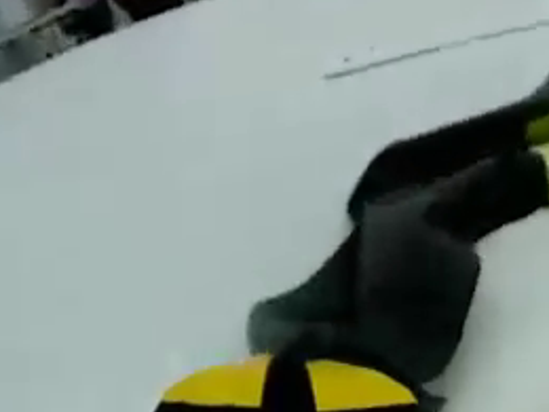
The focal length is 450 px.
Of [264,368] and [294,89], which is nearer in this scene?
[264,368]

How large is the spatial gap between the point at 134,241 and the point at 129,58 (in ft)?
1.817

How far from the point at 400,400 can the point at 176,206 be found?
282 millimetres

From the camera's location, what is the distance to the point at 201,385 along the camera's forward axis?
3.86 inches

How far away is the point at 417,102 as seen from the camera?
36.9 centimetres

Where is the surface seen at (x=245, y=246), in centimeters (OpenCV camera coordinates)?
(-1.9, 2.6, 29.1)

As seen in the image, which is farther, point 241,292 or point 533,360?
point 241,292

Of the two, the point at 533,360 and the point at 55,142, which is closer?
the point at 533,360

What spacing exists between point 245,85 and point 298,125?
0.136 meters

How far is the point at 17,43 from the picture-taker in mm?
2216

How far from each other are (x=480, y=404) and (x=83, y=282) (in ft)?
0.886

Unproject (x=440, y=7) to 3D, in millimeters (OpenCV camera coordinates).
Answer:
(228, -269, 543)

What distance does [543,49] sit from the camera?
0.383 meters

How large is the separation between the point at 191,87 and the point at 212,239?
29.9 cm

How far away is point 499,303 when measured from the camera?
202 millimetres

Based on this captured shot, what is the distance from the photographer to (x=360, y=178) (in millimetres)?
312

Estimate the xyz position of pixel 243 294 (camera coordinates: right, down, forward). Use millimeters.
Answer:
(-18, 52, 259)

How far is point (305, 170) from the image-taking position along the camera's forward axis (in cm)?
33.8

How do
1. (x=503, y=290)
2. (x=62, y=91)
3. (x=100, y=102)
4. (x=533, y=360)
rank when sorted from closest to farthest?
(x=533, y=360)
(x=503, y=290)
(x=100, y=102)
(x=62, y=91)

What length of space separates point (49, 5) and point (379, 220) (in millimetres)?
2579

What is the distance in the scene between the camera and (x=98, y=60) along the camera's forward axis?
0.841 m

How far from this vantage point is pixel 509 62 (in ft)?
1.245

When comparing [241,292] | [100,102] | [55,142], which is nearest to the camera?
[241,292]
